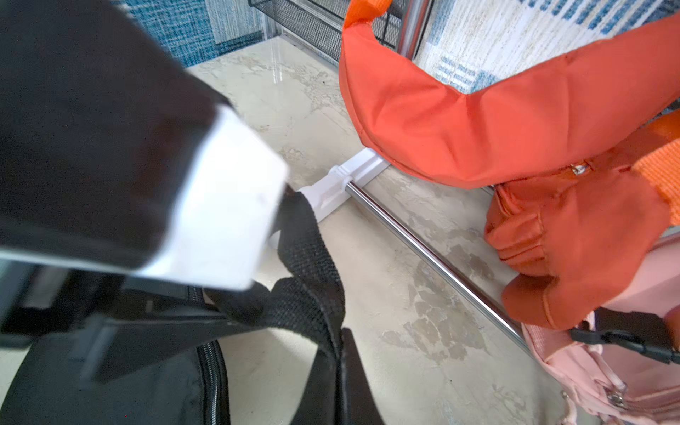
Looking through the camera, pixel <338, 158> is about 39.7 centimetres away.
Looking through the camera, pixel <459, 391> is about 24.2 centimetres away.
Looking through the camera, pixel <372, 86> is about 25.8 centimetres away.
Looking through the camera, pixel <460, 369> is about 25.3 centimetres away.
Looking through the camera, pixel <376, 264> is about 30.4 centimetres away.
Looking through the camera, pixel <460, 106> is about 26.2 centimetres away.
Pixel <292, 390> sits 22.6 centimetres from the camera.
